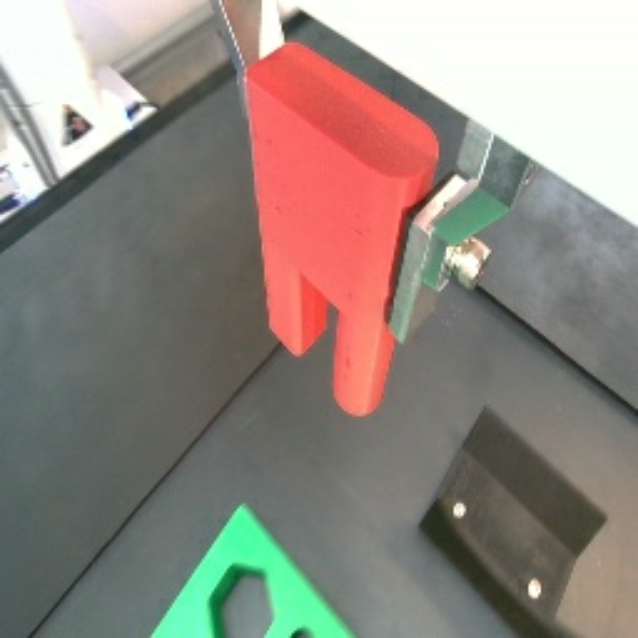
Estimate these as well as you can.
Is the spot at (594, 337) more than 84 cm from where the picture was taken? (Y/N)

N

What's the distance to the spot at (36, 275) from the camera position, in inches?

12.8 in

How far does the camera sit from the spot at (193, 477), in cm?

39.9 cm

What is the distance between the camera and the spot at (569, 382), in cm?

43.3 cm

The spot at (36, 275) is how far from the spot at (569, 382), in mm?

538 mm

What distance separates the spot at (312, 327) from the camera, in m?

0.196 m

